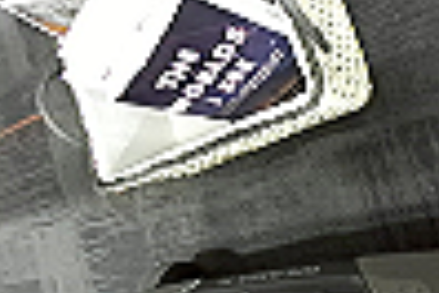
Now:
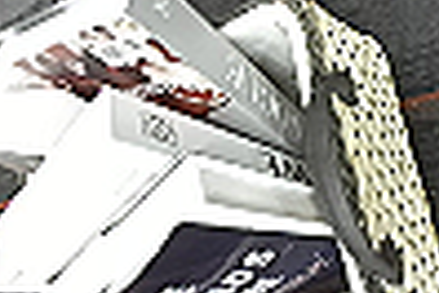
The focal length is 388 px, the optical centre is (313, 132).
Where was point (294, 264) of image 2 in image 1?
[260, 50]
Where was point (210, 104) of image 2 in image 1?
out of view
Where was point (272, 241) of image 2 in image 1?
[242, 22]
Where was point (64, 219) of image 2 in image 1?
[113, 20]
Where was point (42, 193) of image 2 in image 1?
[97, 2]
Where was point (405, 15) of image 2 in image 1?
out of view
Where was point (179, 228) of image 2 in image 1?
out of view
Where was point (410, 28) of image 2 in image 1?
out of view
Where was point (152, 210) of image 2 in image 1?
out of view
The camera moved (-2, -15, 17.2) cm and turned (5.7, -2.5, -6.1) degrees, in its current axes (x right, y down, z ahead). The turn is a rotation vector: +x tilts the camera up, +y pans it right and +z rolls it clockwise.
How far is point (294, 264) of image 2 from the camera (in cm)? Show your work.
Match in image 1: (260, 50)
Lens distortion: small
With the camera's turn undone = (260, 50) rotated by (-5.7, 2.5, 6.1) degrees = (285, 86)
Parallax in y = 86 - 264 = -178 px
Pixels from centre = 86 - 132 = -46 px
Depth = (focal length * move down - pixels from centre * move ahead) / parallax = (388 * (-15) - (-46) * 17.2) / (-178) = (-5820 - (-791.2)) / (-178) = -5028.8 / (-178) = 28.3 cm
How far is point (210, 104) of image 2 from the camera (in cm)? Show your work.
Match in image 1: out of view, so can't triangulate
Depth by eye: about 28.5 cm
